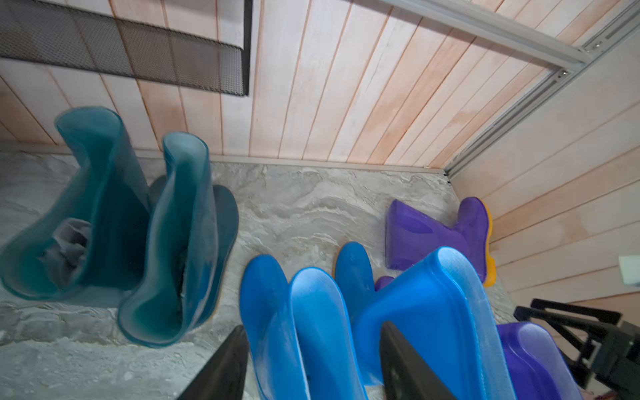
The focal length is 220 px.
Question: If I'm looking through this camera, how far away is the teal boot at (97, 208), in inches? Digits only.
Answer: 7

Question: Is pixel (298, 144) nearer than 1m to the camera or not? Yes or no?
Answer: Yes

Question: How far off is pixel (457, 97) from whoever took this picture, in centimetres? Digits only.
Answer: 56

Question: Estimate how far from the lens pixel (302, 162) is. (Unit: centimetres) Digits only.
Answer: 61

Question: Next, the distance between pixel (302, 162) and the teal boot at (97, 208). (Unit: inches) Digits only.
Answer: 18

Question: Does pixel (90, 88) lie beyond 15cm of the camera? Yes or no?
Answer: Yes

